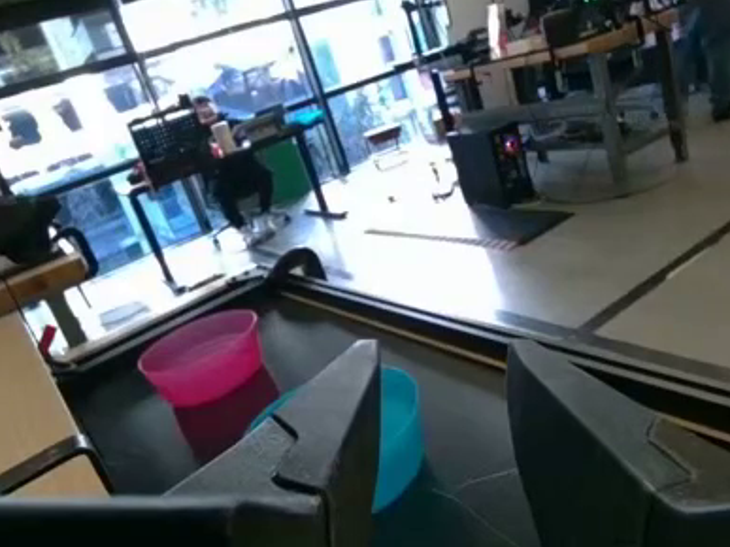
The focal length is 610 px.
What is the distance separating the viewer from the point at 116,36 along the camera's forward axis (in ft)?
12.69

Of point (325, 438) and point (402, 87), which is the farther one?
point (402, 87)

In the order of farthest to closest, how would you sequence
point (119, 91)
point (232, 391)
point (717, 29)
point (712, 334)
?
point (119, 91)
point (717, 29)
point (712, 334)
point (232, 391)

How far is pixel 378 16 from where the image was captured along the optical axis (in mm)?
4331

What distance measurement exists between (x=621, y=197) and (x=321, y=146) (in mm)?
2231

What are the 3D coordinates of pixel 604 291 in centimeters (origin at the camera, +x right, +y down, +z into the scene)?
(79.6, 5.9, 199.7)

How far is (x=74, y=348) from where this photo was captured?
751mm

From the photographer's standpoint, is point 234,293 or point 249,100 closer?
point 234,293

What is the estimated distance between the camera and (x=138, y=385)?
2.050 feet

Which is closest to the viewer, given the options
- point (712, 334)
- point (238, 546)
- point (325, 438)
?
point (238, 546)

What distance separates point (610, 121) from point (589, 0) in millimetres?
545

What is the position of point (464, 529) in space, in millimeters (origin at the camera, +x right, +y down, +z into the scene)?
(52, 132, 315)

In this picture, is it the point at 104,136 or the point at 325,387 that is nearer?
the point at 325,387

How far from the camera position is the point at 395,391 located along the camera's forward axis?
0.40m

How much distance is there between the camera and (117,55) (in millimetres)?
3882

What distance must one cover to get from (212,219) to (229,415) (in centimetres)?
325.1

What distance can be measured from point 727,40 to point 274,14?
108.47 inches

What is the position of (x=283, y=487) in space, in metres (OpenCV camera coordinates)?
(-0.008, 0.021, 0.060)

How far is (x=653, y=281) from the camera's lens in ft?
6.81

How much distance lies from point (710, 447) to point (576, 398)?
1.7 centimetres

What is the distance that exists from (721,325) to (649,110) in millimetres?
1874

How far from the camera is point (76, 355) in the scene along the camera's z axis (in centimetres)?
73.0

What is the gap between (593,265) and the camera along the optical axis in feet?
7.19
